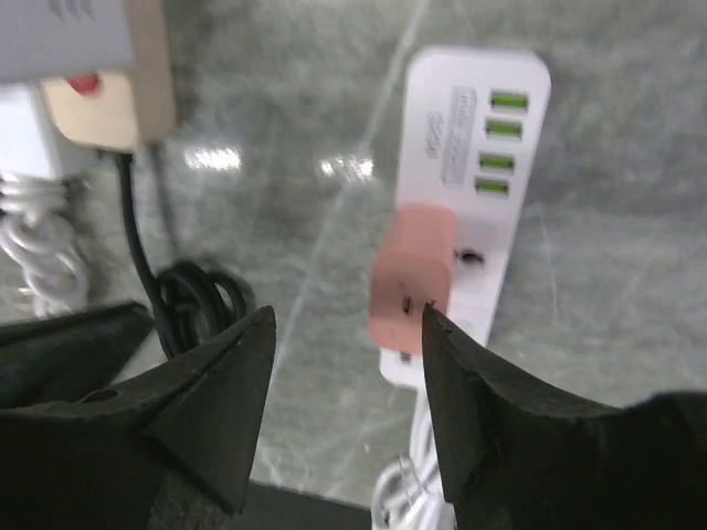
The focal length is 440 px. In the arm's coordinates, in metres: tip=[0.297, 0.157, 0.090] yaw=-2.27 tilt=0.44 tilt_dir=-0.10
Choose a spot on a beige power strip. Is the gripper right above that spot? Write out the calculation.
Beige power strip: pixel (126, 110)
Going straight down, the gripper lands at: (393, 224)
Error right in the image ≈ -0.114 m
Error up in the image ≈ 0.055 m
Image right, in the arm's axes = (cos(yaw), sin(yaw)) = (cos(-2.27), sin(-2.27)) = (-0.644, -0.765)
Image up, in the arm's axes = (-sin(yaw), cos(yaw)) = (0.765, -0.644)
Move = error right × image right + error up × image up = -0.114 × (-0.644, -0.765) + 0.055 × (0.765, -0.644) = (0.115, 0.052) m
Goal = tip + move = (0.297, 0.157) + (0.115, 0.052) = (0.412, 0.209) m
Length of the move = √(0.115² + 0.052²) = 0.126 m
Lined up (within 0.02 m)? 0.126 ≥ 0.02, so no
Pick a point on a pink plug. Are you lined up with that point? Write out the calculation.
Pink plug: pixel (411, 276)
Going straight down, the gripper lands at: (393, 224)
Error right in the image ≈ 0.020 m
Error up in the image ≈ 0.015 m (as if seen from straight overhead; perspective puts the point's pixel below the landing spot)
Image right, in the arm's axes = (cos(yaw), sin(yaw)) = (cos(-2.27), sin(-2.27)) = (-0.644, -0.765)
Image up, in the arm's axes = (-sin(yaw), cos(yaw)) = (0.765, -0.644)
Move = error right × image right + error up × image up = 0.020 × (-0.644, -0.765) + 0.015 × (0.765, -0.644) = (-0.001, -0.025) m
Goal = tip + move = (0.297, 0.157) + (-0.001, -0.025) = (0.296, 0.132) m
Length of the move = √((-0.001)² + (-0.025)²) = 0.025 m
Lined up (within 0.02 m)? 0.025 ≥ 0.02, so no
